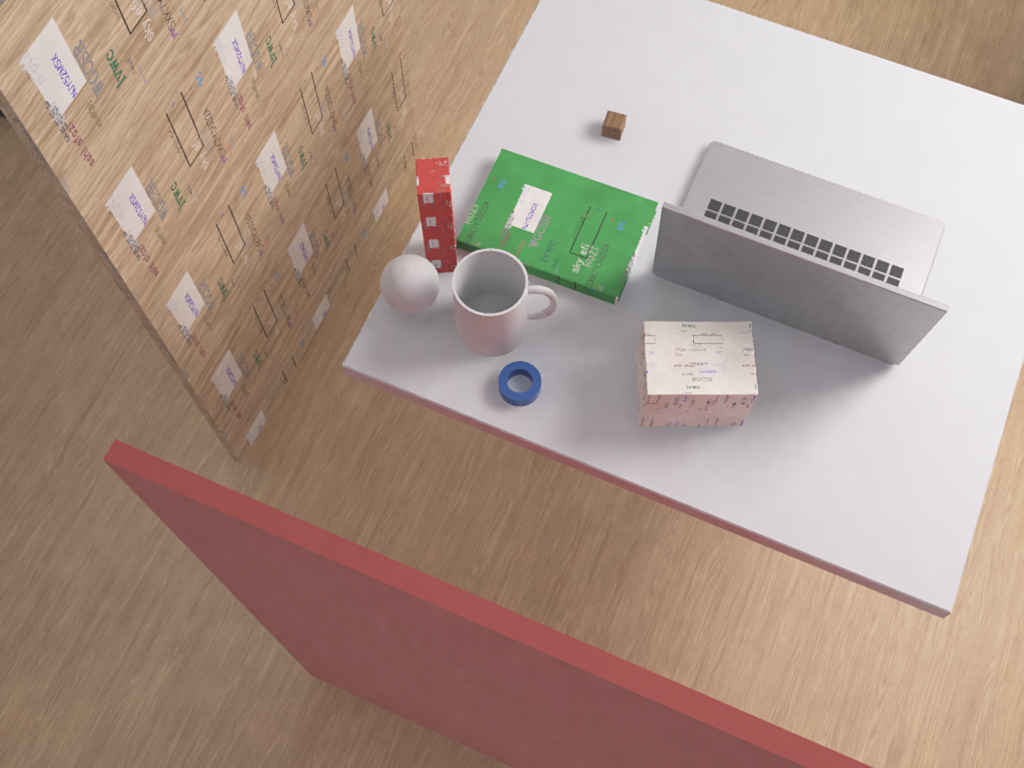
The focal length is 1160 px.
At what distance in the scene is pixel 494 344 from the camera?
4.651ft

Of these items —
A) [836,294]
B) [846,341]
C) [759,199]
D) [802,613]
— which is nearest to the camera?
[836,294]

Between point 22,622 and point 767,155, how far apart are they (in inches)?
57.52

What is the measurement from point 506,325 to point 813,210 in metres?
0.46

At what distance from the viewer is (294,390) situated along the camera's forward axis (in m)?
2.17

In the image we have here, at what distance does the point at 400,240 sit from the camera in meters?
2.30

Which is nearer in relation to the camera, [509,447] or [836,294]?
[836,294]

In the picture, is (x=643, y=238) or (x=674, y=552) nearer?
(x=643, y=238)

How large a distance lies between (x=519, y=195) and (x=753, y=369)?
40.0 centimetres

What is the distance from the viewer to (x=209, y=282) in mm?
1712

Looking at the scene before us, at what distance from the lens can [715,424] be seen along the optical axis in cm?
140.9

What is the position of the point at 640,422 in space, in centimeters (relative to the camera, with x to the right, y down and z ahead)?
(15.6, 4.7, 140.2)

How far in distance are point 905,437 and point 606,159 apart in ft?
1.75

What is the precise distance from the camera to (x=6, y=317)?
2.24 metres

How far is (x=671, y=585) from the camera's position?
6.647ft

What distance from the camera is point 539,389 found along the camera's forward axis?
1414 mm

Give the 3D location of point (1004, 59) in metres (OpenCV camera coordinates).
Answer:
(1.055, -0.695, 2.479)
